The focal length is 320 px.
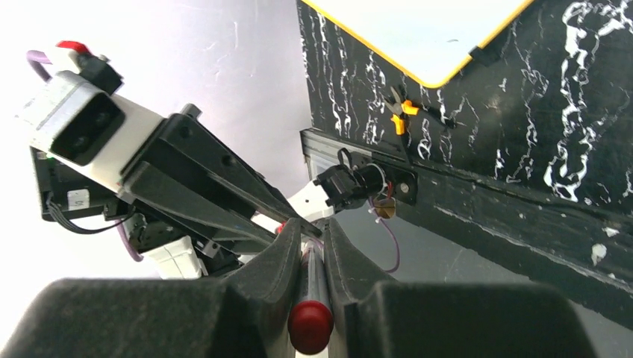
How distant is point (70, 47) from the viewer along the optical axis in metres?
0.185

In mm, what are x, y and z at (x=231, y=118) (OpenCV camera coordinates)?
(-212, -160, 804)

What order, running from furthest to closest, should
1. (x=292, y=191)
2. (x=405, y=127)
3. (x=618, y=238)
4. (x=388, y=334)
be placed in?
(x=292, y=191), (x=405, y=127), (x=618, y=238), (x=388, y=334)

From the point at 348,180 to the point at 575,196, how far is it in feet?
1.084

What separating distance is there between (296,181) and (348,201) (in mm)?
395

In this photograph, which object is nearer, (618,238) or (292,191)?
(618,238)

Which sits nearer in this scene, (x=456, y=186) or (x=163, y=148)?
(x=163, y=148)

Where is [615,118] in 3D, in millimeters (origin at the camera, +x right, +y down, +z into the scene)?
(306, -66, 329)

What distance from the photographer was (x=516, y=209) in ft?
1.475

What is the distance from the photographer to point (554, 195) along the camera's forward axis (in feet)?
1.315

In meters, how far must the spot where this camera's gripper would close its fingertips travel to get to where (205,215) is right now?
0.091

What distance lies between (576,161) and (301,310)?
0.425 m

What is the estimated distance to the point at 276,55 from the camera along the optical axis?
814 mm

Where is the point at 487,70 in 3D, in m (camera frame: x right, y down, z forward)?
(0.225, -0.148, 0.424)

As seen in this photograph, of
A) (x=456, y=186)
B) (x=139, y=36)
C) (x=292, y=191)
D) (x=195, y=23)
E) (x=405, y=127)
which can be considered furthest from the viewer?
(x=292, y=191)

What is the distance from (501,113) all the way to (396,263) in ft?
1.339

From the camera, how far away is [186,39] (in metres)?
0.699

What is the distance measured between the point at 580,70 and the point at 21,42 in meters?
0.841

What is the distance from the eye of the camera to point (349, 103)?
2.290ft

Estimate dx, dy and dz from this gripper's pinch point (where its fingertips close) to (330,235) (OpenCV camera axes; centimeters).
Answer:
(0.7, 0.0, -3.1)

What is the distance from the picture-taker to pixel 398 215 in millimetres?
676

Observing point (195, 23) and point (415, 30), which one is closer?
point (415, 30)

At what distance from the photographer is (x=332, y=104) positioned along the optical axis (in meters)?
0.756

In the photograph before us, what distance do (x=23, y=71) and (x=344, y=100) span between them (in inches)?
23.82

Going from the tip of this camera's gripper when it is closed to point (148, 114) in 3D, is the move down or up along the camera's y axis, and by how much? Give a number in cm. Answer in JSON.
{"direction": "up", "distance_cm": 6.4}

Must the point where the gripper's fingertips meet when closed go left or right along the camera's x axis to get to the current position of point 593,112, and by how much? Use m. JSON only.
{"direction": "right", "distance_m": 0.297}

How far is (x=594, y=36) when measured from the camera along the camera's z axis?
0.323 meters
